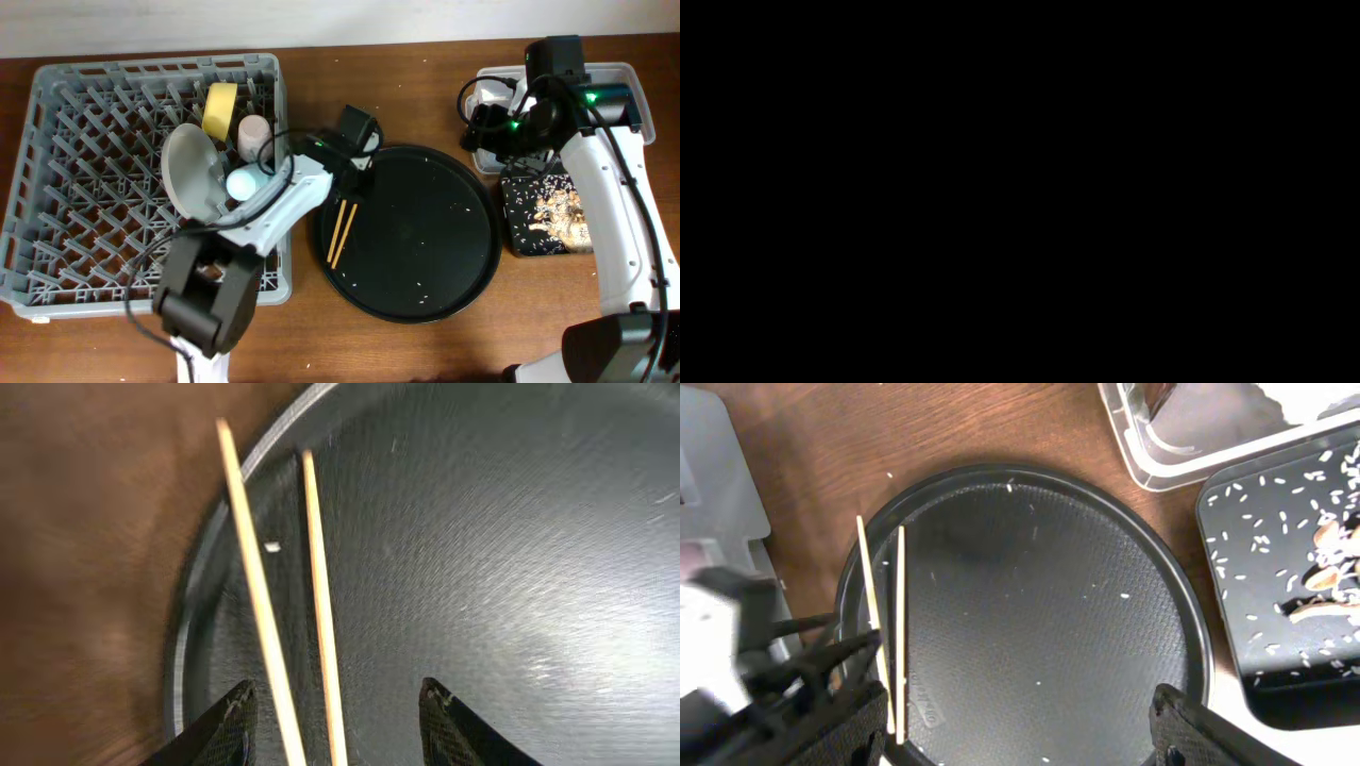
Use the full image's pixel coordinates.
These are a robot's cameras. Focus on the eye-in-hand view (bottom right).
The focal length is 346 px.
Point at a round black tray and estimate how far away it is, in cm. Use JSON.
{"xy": [1051, 595], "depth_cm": 30.8}
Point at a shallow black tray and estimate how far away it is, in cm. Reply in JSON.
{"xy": [1275, 542], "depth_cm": 25.2}
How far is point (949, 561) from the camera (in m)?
0.331
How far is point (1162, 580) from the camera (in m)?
0.279
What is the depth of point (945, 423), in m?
0.314
